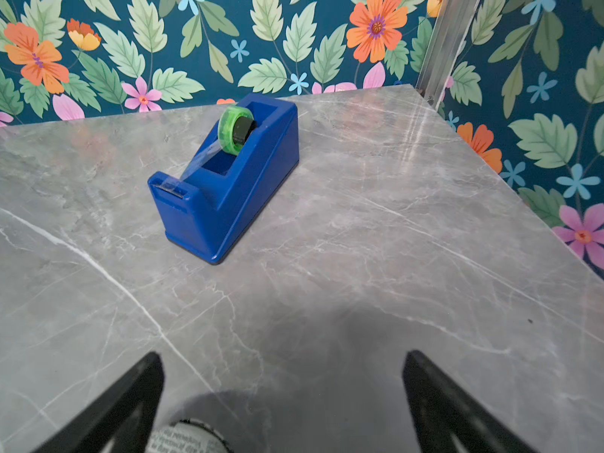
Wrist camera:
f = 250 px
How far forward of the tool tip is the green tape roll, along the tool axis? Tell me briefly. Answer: 17.0 cm ahead.
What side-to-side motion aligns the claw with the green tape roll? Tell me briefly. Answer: From here, 3.6 cm left.
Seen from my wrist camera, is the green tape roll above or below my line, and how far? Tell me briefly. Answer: Looks like 6.9 cm up.
